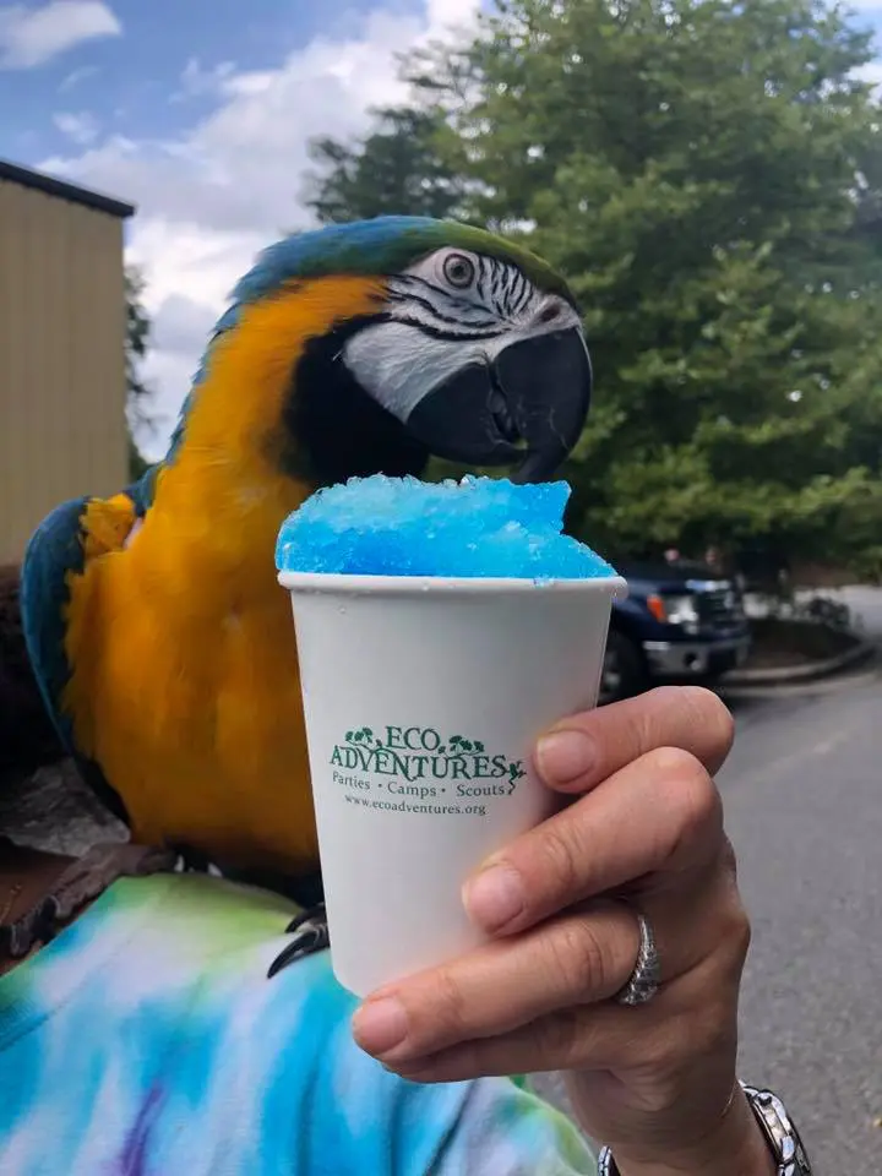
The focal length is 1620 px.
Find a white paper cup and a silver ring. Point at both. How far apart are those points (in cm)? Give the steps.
White paper cup: at (429, 741), depth ≈ 40.9 cm
Silver ring: at (642, 969), depth ≈ 43.4 cm
Difference across the image ≈ 8.5 cm
Depth difference = 43.4 - 40.9 = 2.5 cm
Total distance = sqrt(difference across the image^2 + depth difference^2) = sqrt(8.5^2 + 2.5^2) = 8.9 cm
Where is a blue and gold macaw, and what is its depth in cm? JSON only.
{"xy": [228, 486], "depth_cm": 53.5}
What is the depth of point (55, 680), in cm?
56.9
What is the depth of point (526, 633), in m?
0.409
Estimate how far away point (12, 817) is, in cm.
58.6
